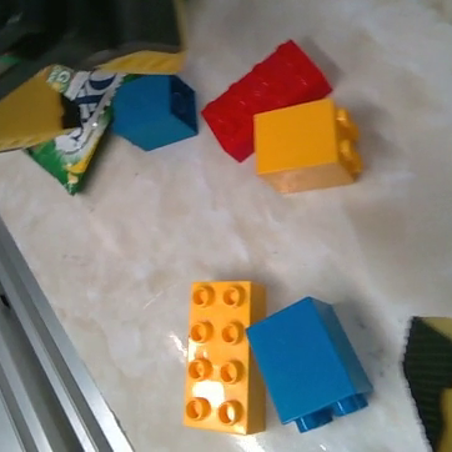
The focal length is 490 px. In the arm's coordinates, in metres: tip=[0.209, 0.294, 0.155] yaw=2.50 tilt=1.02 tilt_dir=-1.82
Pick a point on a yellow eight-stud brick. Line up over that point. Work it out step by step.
Yellow eight-stud brick: pixel (225, 356)
Spot straight below the gripper: (352, 368)
Gap right in the image ~ -0.057 m
Gap up in the image ~ 0.006 m
Image right, in the arm's axes = (cos(yaw), sin(yaw)) = (cos(2.50), sin(2.50)) = (-0.801, 0.598)
Image up, in the arm's axes = (-sin(yaw), cos(yaw)) = (-0.598, -0.801)
Move = gap right * image right + gap up * image up = -0.057 * (-0.801, 0.598) + 0.006 * (-0.598, -0.801) = (0.042, -0.039) m
New position = tip + move = (0.209, 0.294) + (0.042, -0.039) = (0.251, 0.255) m
Distance to move = sqrt(0.042**2 + (-0.039)**2) = 0.057 m
Lined up already (within 0.02 m)? 0.057 >= 0.02, so no
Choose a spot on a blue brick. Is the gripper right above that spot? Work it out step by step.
Blue brick: pixel (307, 358)
Spot straight below the gripper: (352, 368)
Gap right in the image ~ -0.015 m
Gap up in the image ~ 0.004 m
Image right, in the arm's axes = (cos(yaw), sin(yaw)) = (cos(2.50), sin(2.50)) = (-0.801, 0.598)
Image up, in the arm's axes = (-sin(yaw), cos(yaw)) = (-0.598, -0.801)
Move = gap right * image right + gap up * image up = -0.015 * (-0.801, 0.598) + 0.004 * (-0.598, -0.801) = (0.010, -0.012) m
New position = tip + move = (0.209, 0.294) + (0.010, -0.012) = (0.219, 0.282) m
Distance to move = sqrt(0.010**2 + (-0.012)**2) = 0.016 m
Lined up (within 0.02 m)? 0.016 < 0.02, so yes
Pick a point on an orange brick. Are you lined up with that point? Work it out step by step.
Orange brick: pixel (304, 144)
Spot straight below the gripper: (352, 368)
Gap right in the image ~ -0.007 m
Gap up in the image ~ 0.092 m
Image right, in the arm's axes = (cos(yaw), sin(yaw)) = (cos(2.50), sin(2.50)) = (-0.801, 0.598)
Image up, in the arm's axes = (-sin(yaw), cos(yaw)) = (-0.598, -0.801)
Move = gap right * image right + gap up * image up = -0.007 * (-0.801, 0.598) + 0.092 * (-0.598, -0.801) = (-0.049, -0.078) m
New position = tip + move = (0.209, 0.294) + (-0.049, -0.078) = (0.160, 0.216) m
Distance to move = sqrt((-0.049)**2 + (-0.078)**2) = 0.092 m
Lined up (within 0.02 m)? 0.092 >= 0.02, so no
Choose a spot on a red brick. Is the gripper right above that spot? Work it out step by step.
Red brick: pixel (266, 96)
Spot straight below the gripper: (352, 368)
Gap right in the image ~ -0.026 m
Gap up in the image ~ 0.130 m
Image right, in the arm's axes = (cos(yaw), sin(yaw)) = (cos(2.50), sin(2.50)) = (-0.801, 0.598)
Image up, in the arm's axes = (-sin(yaw), cos(yaw)) = (-0.598, -0.801)
Move = gap right * image right + gap up * image up = -0.026 * (-0.801, 0.598) + 0.130 * (-0.598, -0.801) = (-0.057, -0.120) m
New position = tip + move = (0.209, 0.294) + (-0.057, -0.120) = (0.152, 0.174) m
Distance to move = sqrt((-0.057)**2 + (-0.120)**2) = 0.133 m
Lined up (within 0.02 m)? 0.133 >= 0.02, so no
